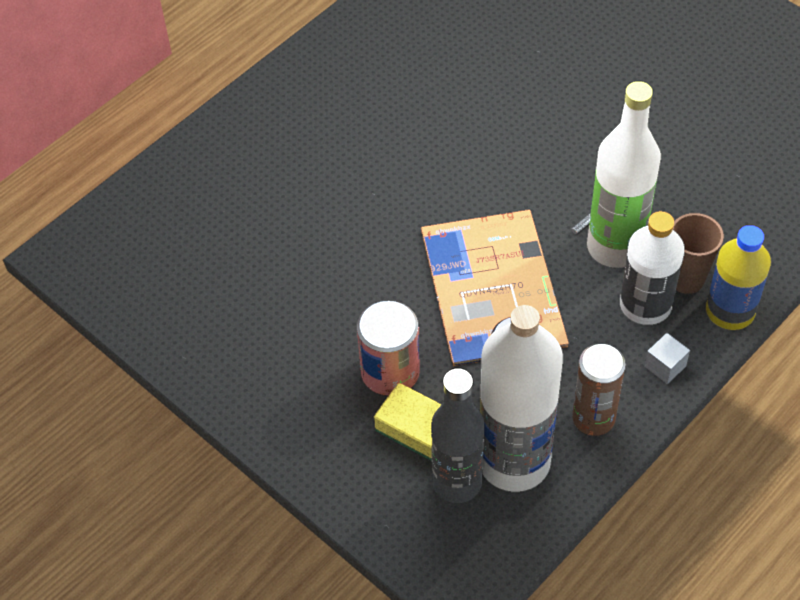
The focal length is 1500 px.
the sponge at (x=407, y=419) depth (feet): 6
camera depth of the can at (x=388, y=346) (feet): 6
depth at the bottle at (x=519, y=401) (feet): 5
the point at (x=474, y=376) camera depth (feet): 6
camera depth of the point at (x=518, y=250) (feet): 7
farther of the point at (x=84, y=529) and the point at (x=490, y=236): point at (x=84, y=529)
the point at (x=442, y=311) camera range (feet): 6
